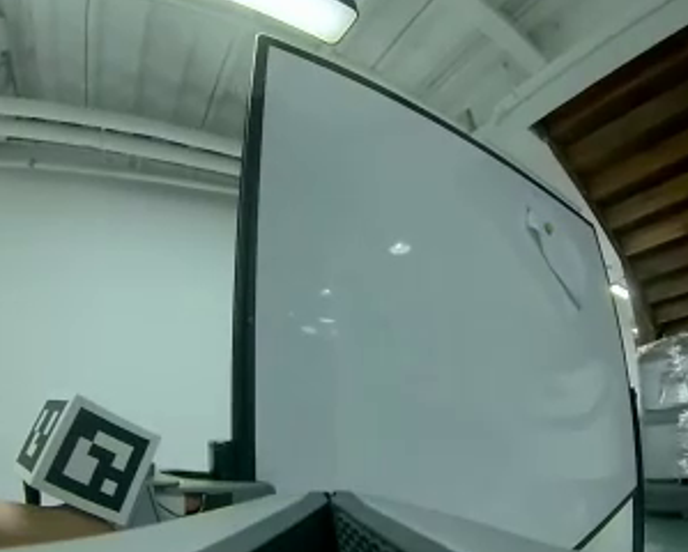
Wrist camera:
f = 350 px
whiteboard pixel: x=419, y=362
